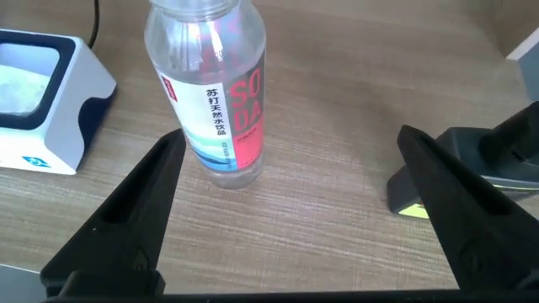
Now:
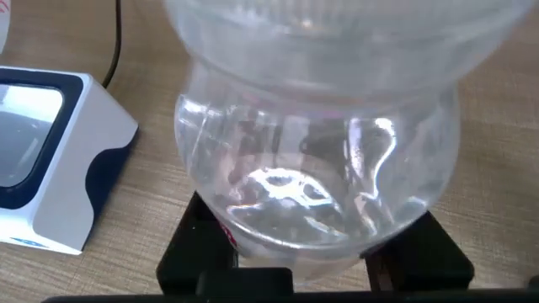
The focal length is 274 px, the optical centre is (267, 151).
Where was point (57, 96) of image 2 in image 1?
[55, 53]
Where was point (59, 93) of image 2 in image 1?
[56, 51]
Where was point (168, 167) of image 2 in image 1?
[142, 115]
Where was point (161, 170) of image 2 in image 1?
[136, 117]
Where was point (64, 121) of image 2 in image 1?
[62, 71]
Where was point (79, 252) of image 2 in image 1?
[74, 171]
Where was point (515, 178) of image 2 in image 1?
[391, 121]
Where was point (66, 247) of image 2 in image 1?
[65, 164]
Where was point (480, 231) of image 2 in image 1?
[363, 153]
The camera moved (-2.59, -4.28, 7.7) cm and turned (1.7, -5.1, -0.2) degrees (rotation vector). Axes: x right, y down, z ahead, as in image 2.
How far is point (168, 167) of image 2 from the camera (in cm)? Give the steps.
In image 1: (142, 115)
Lens distortion: small
Without the rotation = (142, 115) rotated by (-1.7, 5.1, 0.2) degrees = (171, 124)
Disparity in y = 124 − 167 = -43 px
Pixels from centre = 124 − 151 = -27 px
Depth = (focal length × move down − pixels from centre × move ahead) / disparity = (274 × (-4.28) − (-27) × 7.7) / (-43) = (-1172.72 − (-207.9)) / (-43) = -964.82 / (-43) = 22.4 cm
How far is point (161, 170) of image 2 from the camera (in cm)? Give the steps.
In image 1: (136, 117)
Lens distortion: small
Without the rotation = (136, 117) rotated by (-1.7, 5.1, 0.2) degrees = (165, 126)
Disparity in y = 126 − 170 = -44 px
Pixels from centre = 126 − 151 = -25 px
Depth = (focal length × move down − pixels from centre × move ahead) / disparity = (274 × (-4.28) − (-25) × 7.7) / (-44) = (-1172.72 − (-192.5)) / (-44) = -980.22 / (-44) = 22.3 cm
